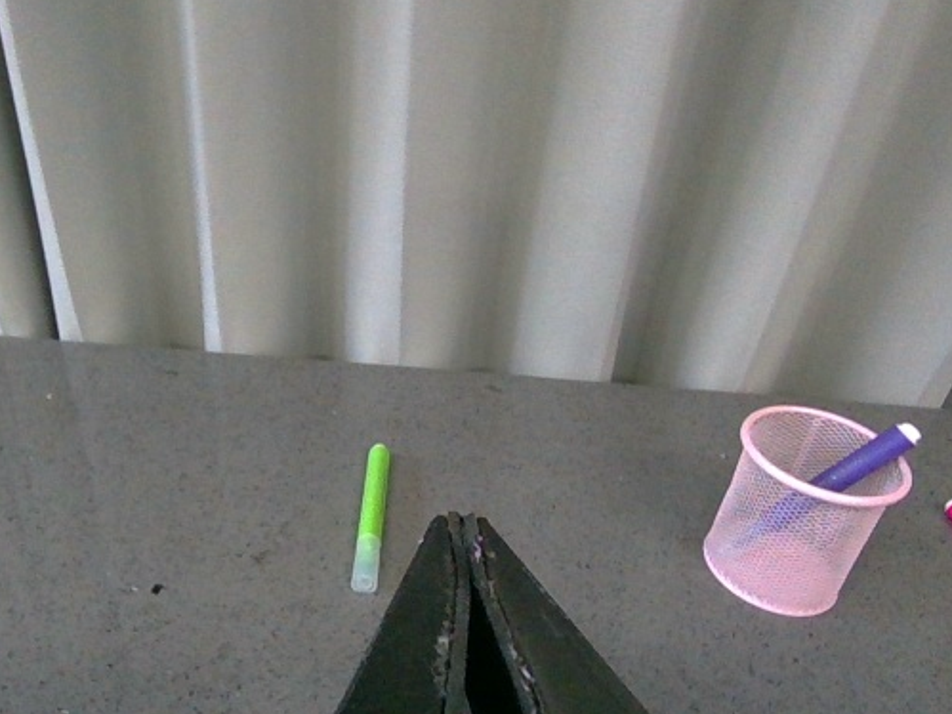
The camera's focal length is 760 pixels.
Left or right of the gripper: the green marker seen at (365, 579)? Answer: left
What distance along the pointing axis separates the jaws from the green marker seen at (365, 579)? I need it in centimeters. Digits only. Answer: 26
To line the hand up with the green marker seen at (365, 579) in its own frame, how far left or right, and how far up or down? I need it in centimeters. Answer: left 2 / down 26
